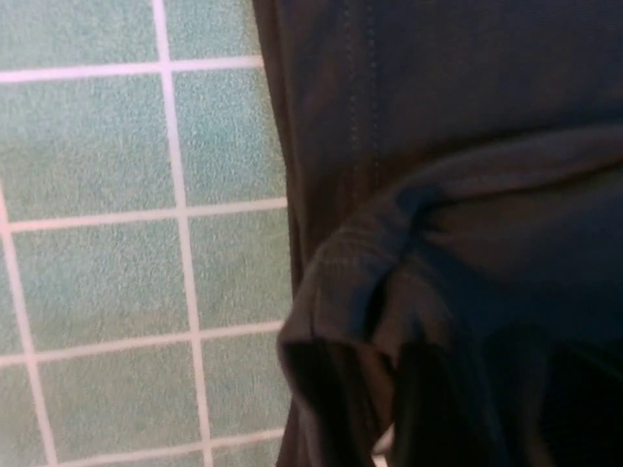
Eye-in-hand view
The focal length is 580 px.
From the viewpoint of this photo, the rolled hem at (348, 285) is 142 millimetres away.
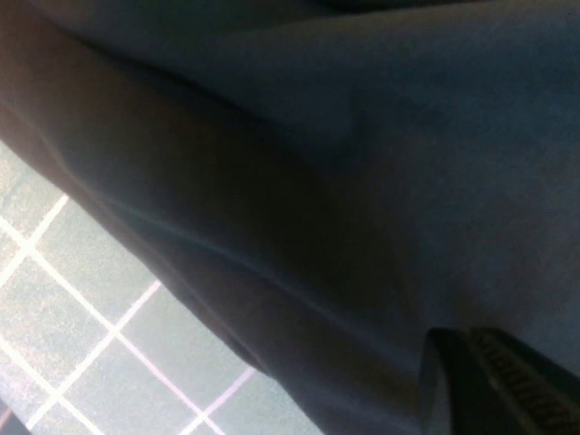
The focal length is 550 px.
From the viewpoint of this photo, pixel (52, 244) is 214 millimetres away.
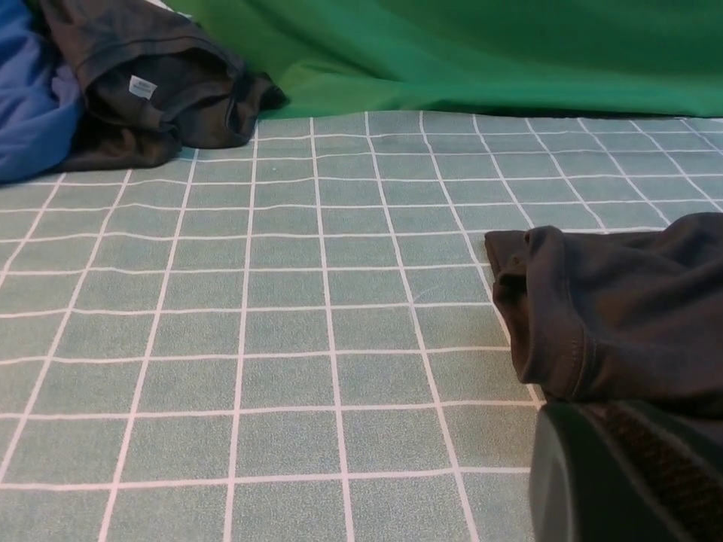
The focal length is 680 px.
From the viewpoint of this photo, pixel (317, 226) is 464 millimetres away.
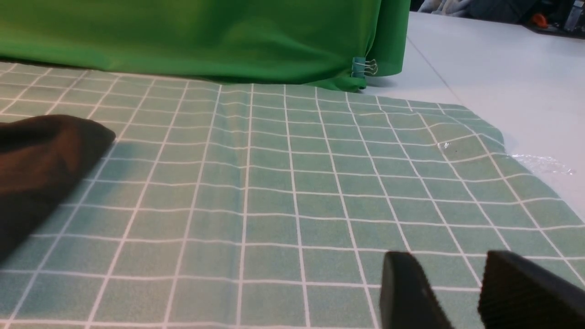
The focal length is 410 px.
From the viewpoint of this photo, the binder clip at (364, 67) is 668 millimetres away.
